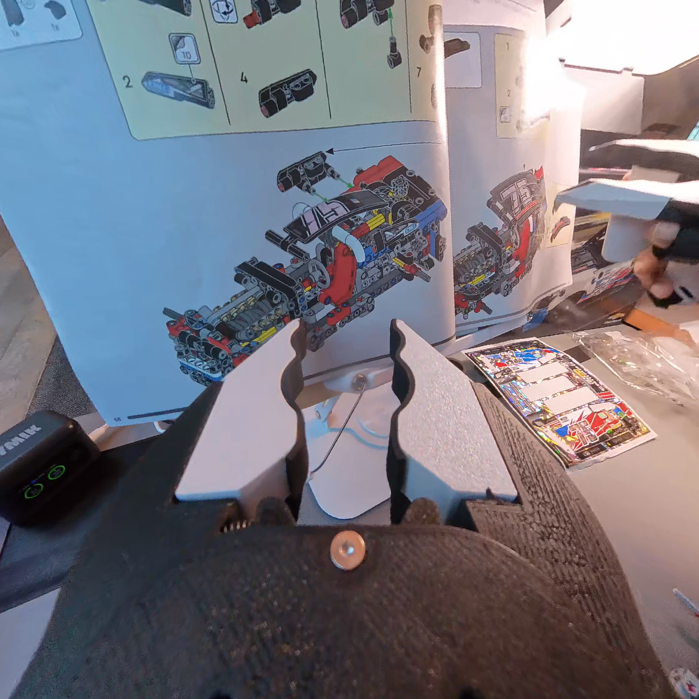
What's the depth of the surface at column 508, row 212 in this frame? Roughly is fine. Its depth is about 9 inches.
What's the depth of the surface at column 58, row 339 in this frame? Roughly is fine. Its depth is about 57 inches.
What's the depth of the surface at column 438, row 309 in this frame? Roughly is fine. Its depth is about 8 inches.
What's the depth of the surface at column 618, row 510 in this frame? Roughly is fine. Its depth is about 12 inches.
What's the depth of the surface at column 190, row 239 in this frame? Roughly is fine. Its depth is about 5 inches.
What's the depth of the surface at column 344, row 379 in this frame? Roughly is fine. Its depth is about 7 inches.
